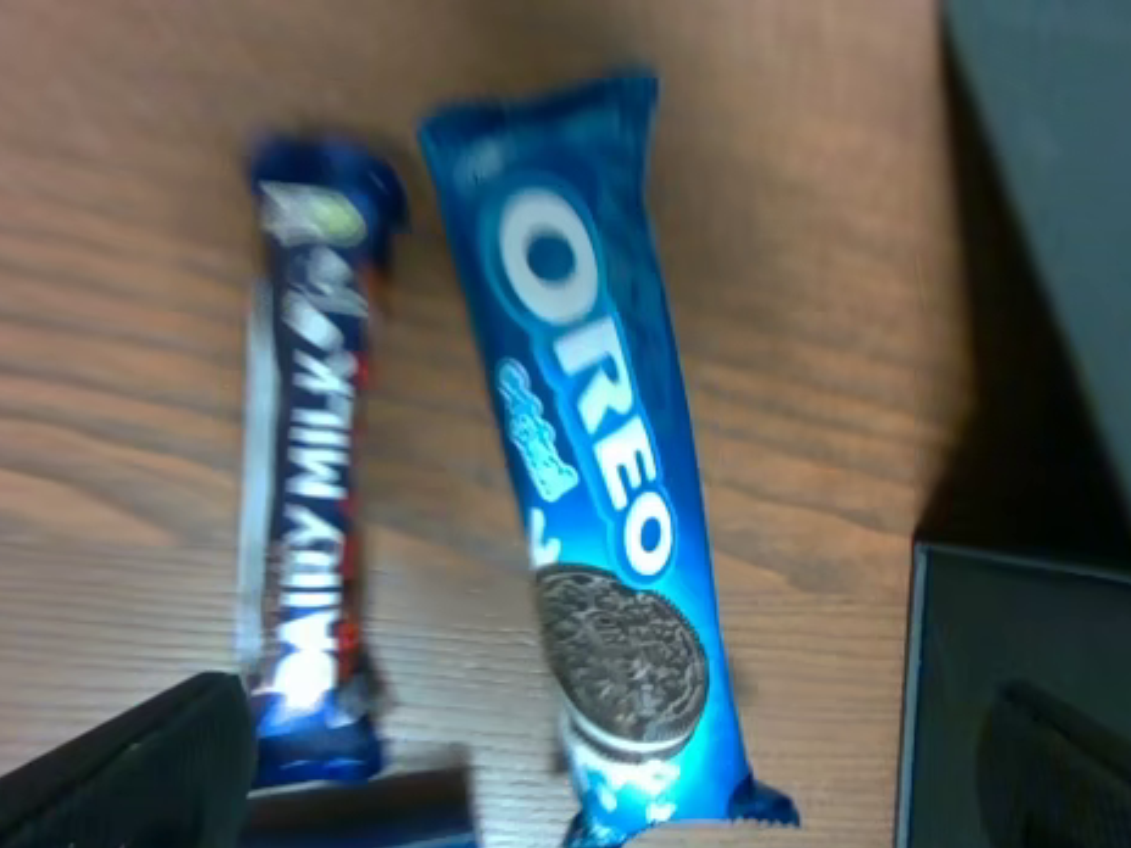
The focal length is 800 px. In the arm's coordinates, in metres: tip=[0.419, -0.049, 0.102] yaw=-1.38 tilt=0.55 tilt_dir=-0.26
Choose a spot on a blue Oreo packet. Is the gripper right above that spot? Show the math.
Blue Oreo packet: pixel (539, 159)
Going straight down, the gripper lands at: (488, 582)
Offset right in the image ~ 0.004 m
Offset up in the image ~ 0.097 m
Image right, in the arm's axes = (cos(yaw), sin(yaw)) = (cos(-1.38), sin(-1.38)) = (0.190, -0.982)
Image up, in the arm's axes = (-sin(yaw), cos(yaw)) = (0.982, 0.190)
Move = offset right * image right + offset up * image up = 0.004 * (0.190, -0.982) + 0.097 * (0.982, 0.190) = (0.096, 0.015) m
New position = tip + move = (0.419, -0.049) + (0.096, 0.015) = (0.515, -0.034) m
Length of the move = sqrt(0.096**2 + 0.015**2) = 0.097 m
Lined up (within 0.02 m)? 0.097 >= 0.02, so no
